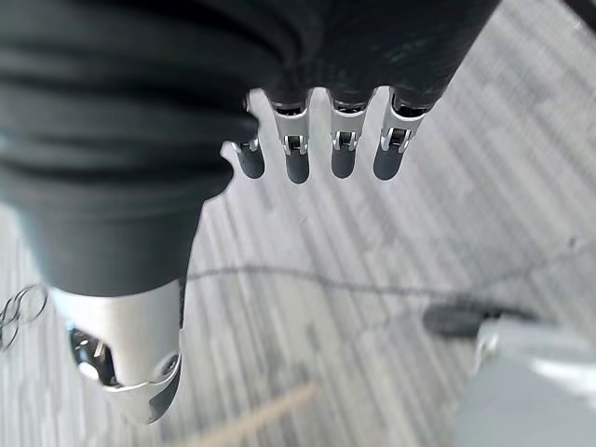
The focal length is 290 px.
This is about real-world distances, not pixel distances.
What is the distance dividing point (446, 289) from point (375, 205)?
22.4cm

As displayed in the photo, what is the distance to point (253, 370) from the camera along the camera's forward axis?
0.71m

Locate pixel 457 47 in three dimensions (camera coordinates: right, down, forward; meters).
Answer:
(0.037, -0.040, 0.063)

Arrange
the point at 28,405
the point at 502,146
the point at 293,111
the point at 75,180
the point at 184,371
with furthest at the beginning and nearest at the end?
1. the point at 28,405
2. the point at 184,371
3. the point at 502,146
4. the point at 293,111
5. the point at 75,180

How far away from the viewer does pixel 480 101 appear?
2.057 ft

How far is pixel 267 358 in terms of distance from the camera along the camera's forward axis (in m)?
0.70

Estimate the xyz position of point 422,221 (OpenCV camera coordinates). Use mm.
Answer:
(291, -33, 621)

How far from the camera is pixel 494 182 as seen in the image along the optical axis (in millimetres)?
583

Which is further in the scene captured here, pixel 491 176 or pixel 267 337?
pixel 267 337

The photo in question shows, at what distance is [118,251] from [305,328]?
66.4 centimetres

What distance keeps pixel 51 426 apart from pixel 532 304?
1390 millimetres

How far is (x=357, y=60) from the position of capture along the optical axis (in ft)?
0.20

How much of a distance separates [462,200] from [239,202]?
1.764ft

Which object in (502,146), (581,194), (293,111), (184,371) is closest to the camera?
(293,111)

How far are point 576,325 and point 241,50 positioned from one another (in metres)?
0.68

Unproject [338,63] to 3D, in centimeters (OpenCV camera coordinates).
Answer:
(1.1, -3.6, 6.2)

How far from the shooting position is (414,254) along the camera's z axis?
0.61 meters

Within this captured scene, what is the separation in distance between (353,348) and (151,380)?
0.59 meters

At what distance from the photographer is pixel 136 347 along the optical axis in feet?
0.28

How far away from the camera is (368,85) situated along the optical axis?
0.07 metres

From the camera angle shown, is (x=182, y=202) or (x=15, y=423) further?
(x=15, y=423)

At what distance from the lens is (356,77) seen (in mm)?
68

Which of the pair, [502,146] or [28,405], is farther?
[28,405]
